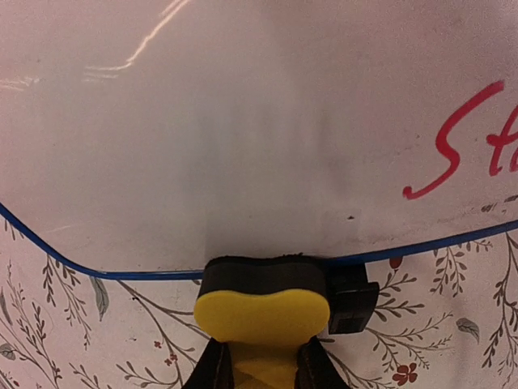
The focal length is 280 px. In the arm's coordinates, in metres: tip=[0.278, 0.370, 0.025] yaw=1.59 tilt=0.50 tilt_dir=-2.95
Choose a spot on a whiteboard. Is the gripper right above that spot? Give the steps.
Whiteboard: at (179, 134)
Spot straight below the gripper: (264, 334)
Offset right in the image ≈ -0.013 m
Offset up in the image ≈ 0.062 m
Image right, in the arm's axes = (cos(yaw), sin(yaw)) = (cos(1.59), sin(1.59)) = (-0.019, 1.000)
Image up, in the arm's axes = (-sin(yaw), cos(yaw)) = (-1.000, -0.019)
Move = offset right × image right + offset up × image up = -0.013 × (-0.019, 1.000) + 0.062 × (-1.000, -0.019) = (-0.062, -0.014) m
New position = tip + move = (0.278, 0.370) + (-0.062, -0.014) = (0.216, 0.356) m
Distance to move = √((-0.062)² + (-0.014)²) = 0.064 m
Lined up (within 0.02 m)? 0.064 ≥ 0.02, so no
